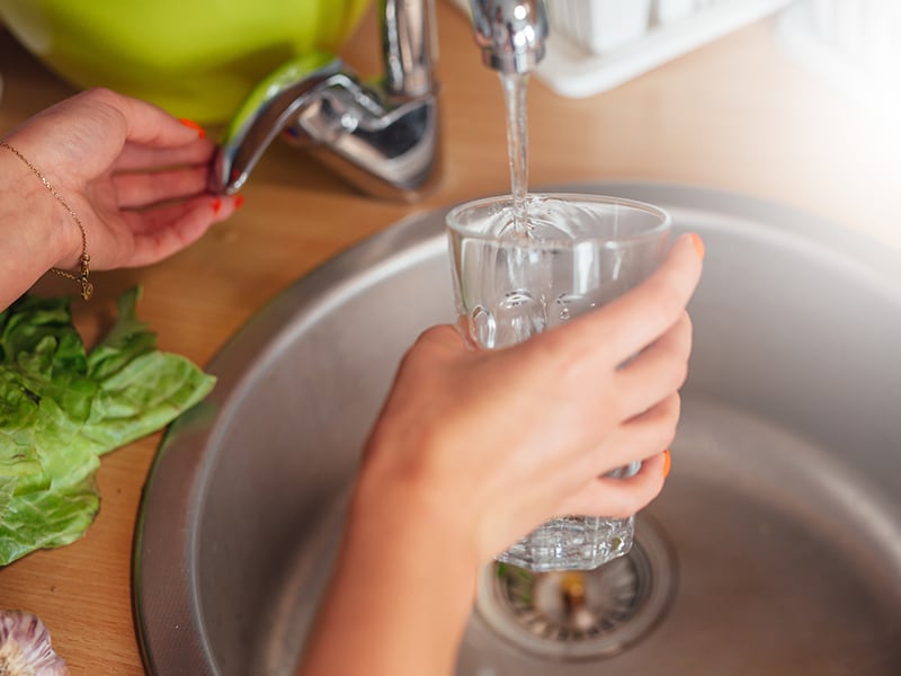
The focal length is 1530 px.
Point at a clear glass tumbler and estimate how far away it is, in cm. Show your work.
Position in the image: (545, 299)
Edge pixels: (545, 194), (569, 569)
Apparent size = √((569 − 545)² + (569 − 194)²) = 376 px
Physical size ≈ 14.6 cm
Distance = focal length × physical size ÷ apparent size = 1530 × 14.6 ÷ 376 = 59.4 cm
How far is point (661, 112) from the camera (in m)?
0.831
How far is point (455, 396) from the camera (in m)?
0.523
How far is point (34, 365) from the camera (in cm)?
66.3
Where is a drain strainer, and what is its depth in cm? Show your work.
Position in the image: (582, 601)
Edge pixels: (485, 621), (675, 580)
Apparent size = √((675 − 485)² + (621 − 580)²) = 194 px
Physical size ≈ 9.7 cm
Distance = focal length × physical size ÷ apparent size = 1530 × 9.7 ÷ 194 = 76.5 cm
